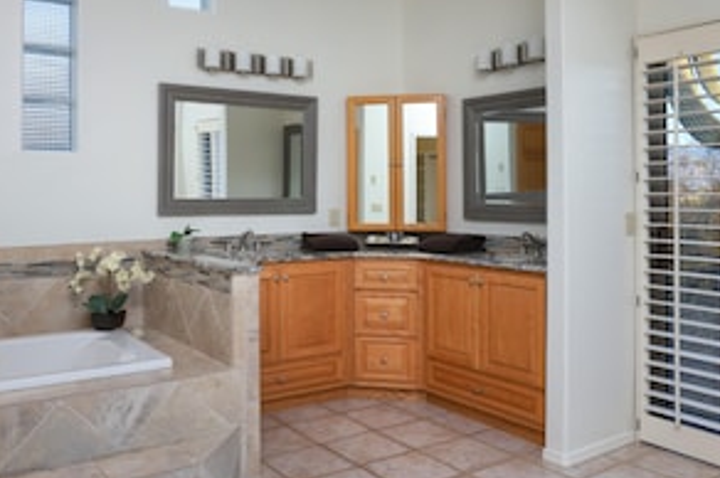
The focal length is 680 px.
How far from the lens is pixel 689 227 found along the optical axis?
351 cm

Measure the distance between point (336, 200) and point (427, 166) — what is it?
0.73 meters

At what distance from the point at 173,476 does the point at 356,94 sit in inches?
130

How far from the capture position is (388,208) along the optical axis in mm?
5026

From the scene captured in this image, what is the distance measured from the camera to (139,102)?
4230 millimetres

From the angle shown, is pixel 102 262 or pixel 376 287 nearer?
pixel 102 262

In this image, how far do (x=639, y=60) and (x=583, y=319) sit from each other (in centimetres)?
142

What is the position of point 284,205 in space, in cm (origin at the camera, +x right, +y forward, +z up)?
(-56, 489, 25)

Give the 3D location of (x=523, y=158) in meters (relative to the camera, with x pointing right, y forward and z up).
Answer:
(1.06, 4.47, 0.53)

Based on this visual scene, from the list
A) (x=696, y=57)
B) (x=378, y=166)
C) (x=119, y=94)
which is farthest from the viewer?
(x=378, y=166)

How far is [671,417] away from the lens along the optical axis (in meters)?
3.68

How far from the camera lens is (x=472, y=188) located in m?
4.83

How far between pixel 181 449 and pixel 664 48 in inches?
121

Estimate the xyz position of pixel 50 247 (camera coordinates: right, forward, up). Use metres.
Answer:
(-1.84, 3.94, -0.04)

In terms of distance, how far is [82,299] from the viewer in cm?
399

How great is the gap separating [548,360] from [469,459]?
65 centimetres

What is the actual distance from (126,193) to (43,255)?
625 mm

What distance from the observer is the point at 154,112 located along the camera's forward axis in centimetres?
429

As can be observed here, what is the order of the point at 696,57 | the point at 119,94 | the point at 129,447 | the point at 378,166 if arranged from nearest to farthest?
1. the point at 129,447
2. the point at 696,57
3. the point at 119,94
4. the point at 378,166

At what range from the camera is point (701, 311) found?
349 centimetres

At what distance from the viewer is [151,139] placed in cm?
429

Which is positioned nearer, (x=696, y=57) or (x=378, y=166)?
(x=696, y=57)
